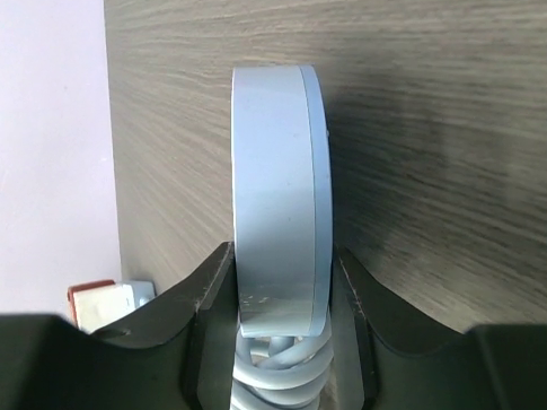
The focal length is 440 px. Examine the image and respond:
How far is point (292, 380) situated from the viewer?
166 millimetres

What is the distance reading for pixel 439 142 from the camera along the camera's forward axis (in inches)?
5.57

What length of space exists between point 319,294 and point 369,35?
99 mm

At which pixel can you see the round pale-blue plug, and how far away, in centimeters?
(276, 179), 12.0 centimeters

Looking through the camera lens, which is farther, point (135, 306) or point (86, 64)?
point (86, 64)

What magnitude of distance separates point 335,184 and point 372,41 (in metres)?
0.062

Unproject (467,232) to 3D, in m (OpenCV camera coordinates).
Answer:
(0.061, 0.009, 0.136)

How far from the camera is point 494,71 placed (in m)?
0.121

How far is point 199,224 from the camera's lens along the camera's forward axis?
0.366 metres

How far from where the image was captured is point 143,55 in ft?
1.511

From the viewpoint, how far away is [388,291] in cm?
9.8

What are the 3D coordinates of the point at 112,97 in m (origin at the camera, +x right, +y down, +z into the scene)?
(-0.232, -0.154, 0.643)

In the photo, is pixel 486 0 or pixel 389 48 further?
pixel 389 48

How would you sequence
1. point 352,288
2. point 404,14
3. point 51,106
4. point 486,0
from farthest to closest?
point 51,106 → point 404,14 → point 486,0 → point 352,288

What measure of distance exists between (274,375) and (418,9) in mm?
139

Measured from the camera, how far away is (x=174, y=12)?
0.358m

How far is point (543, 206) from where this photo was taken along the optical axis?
114mm

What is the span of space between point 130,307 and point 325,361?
0.430 metres
